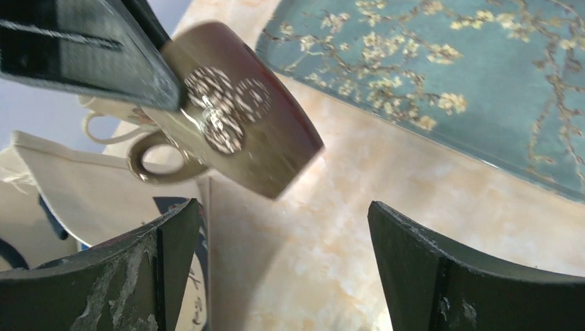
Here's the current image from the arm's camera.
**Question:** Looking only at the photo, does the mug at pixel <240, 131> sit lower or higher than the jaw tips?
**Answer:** higher

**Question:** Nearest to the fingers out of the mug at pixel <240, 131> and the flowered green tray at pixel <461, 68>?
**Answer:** mug

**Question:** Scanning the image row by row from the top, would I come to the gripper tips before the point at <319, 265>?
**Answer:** yes

